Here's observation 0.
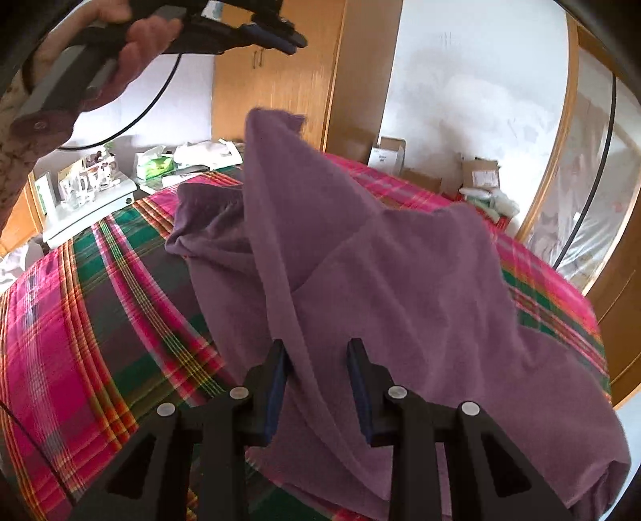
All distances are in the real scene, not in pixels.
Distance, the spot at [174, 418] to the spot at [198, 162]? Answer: roughly 91.5 cm
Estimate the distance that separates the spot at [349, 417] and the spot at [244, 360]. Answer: roughly 7.4 cm
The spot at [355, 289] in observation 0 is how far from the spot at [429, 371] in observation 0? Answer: roughly 7.3 cm
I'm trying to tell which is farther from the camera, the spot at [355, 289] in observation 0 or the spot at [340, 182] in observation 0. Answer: the spot at [340, 182] in observation 0
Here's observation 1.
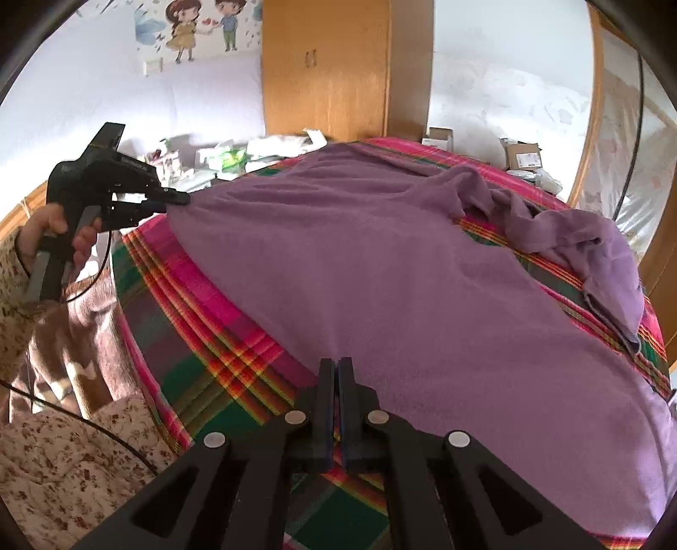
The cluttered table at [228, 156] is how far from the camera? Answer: roughly 86.4 cm
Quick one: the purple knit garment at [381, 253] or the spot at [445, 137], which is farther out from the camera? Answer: the spot at [445, 137]
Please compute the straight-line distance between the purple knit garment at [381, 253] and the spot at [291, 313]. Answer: roughly 9.6 cm
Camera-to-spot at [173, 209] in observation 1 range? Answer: roughly 27.4 cm
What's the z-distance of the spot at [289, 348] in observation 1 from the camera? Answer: roughly 16.6 cm
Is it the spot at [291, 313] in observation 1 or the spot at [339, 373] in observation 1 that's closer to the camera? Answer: the spot at [339, 373] in observation 1
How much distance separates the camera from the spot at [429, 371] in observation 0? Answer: roughly 13.7 cm
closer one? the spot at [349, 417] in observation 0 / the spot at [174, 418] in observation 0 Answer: the spot at [174, 418] in observation 0
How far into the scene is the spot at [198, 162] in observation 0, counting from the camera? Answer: roughly 74.1 cm
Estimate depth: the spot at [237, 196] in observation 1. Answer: roughly 30.8 cm
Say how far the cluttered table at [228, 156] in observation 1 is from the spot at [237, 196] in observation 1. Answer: roughly 76.3 cm
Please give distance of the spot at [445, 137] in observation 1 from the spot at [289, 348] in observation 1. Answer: roughly 156.9 cm
